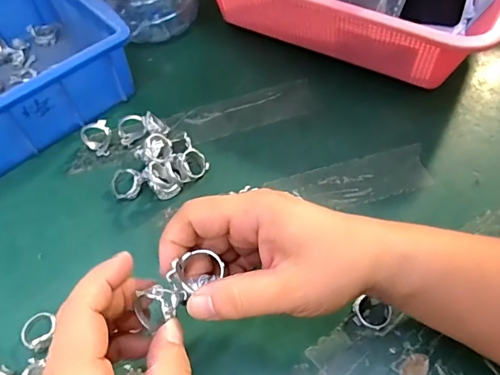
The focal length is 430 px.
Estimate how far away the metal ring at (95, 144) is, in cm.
38.0
